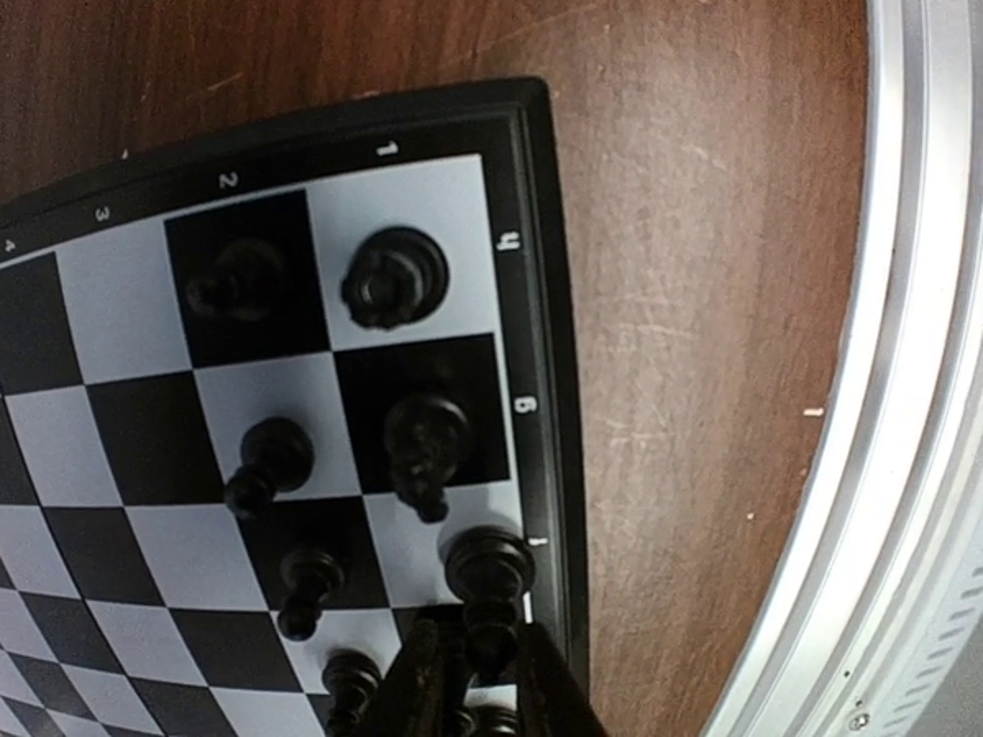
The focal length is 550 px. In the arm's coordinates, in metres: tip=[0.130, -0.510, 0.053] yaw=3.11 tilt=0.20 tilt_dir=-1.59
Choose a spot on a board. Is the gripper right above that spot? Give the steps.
Board: pixel (107, 601)
Going straight down, the gripper lands at: (480, 645)
Offset right in the picture ≈ -0.105 m
Offset up in the picture ≈ -0.023 m (as if seen from straight overhead; perspective puts the point's pixel above the landing spot)
Picture right, in the arm's axes = (cos(yaw), sin(yaw)) = (cos(3.11), sin(3.11)) = (-1.000, 0.032)
Picture up, in the arm's axes = (-sin(yaw), cos(yaw)) = (-0.032, -1.000)
Move = offset right · picture right + offset up · picture up = -0.105 · (-1.000, 0.032) + (-0.023) · (-0.032, -1.000) = (0.106, 0.020) m
Target = tip + move = (0.130, -0.510) + (0.106, 0.020) = (0.236, -0.490) m
Length of the move = √(0.106² + 0.020²) = 0.108 m
Lined up (within 0.02 m)? 0.108 ≥ 0.02, so no
